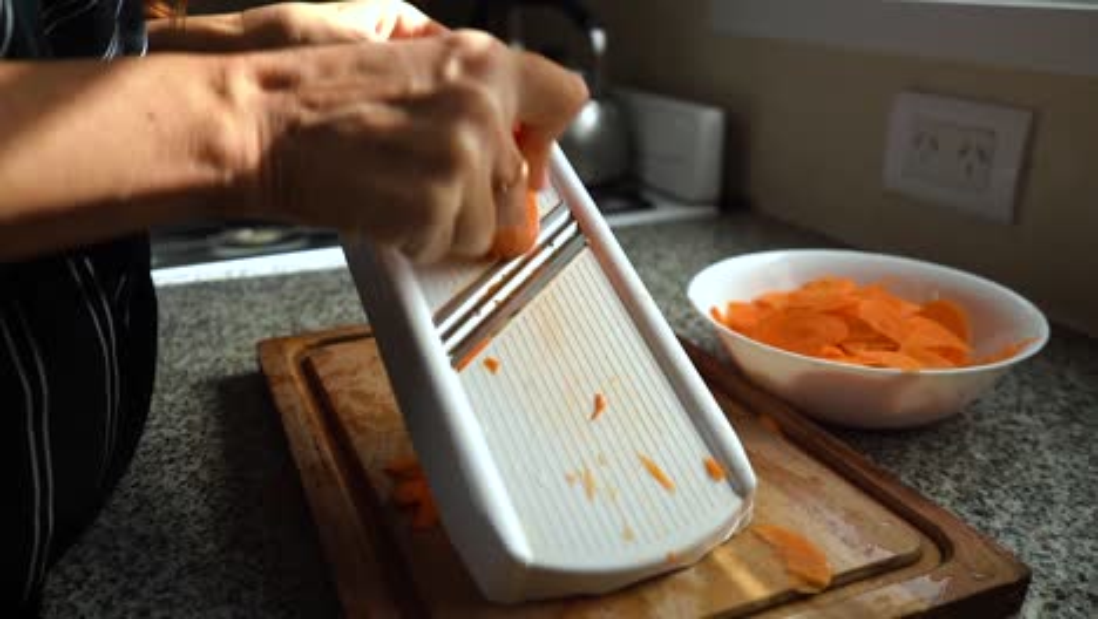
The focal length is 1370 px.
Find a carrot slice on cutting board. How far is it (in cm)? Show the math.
Position in the image: (798, 556)
Edge pixels: (761, 524), (827, 587)
Size in pixels = √((827 − 761)² + (587 − 524)²) = 91 px
Real size ≈ 4.9 cm
Distance from the camera = focal length × real size ÷ size in pixels = 1370 × 4.9 ÷ 91 = 73.8 cm
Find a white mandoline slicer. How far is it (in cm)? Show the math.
Position in the image: (545, 416)
Edge pixels: (367, 242), (662, 570)
Size in pixels = √((662 − 367)² + (570 − 242)²) = 441 px
Real size ≈ 23.8 cm
Distance from the camera = focal length × real size ÷ size in pixels = 1370 × 23.8 ÷ 441 = 73.9 cm
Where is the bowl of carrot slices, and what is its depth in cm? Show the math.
Position in the image: (866, 334)
Edge pixels: (697, 310), (1035, 352)
Size in pixels = √((1035 − 697)² + (352 − 310)²) = 341 px
Real size ≈ 23.3 cm
Distance from the camera = focal length × real size ÷ size in pixels = 1370 × 23.3 ÷ 341 = 93.6 cm
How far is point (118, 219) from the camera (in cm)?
59.3
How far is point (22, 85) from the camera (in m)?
0.577
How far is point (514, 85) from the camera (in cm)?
68.3
